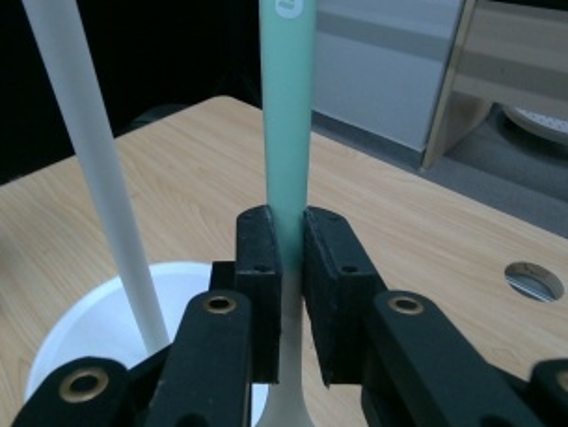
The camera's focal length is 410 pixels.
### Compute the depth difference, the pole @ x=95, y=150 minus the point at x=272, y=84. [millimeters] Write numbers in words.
Ninety-eight millimetres

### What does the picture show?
Black gripper fingers are closed around an upright mint-green and white handle above a light wood-grain table, with a white pole and a round white object to the left.

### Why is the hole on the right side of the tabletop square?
The hole on the right side of the tabletop is actually round, not square.

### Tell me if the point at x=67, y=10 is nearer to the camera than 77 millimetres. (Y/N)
N

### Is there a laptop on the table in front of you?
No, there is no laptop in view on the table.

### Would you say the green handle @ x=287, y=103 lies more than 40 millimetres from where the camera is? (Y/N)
Y

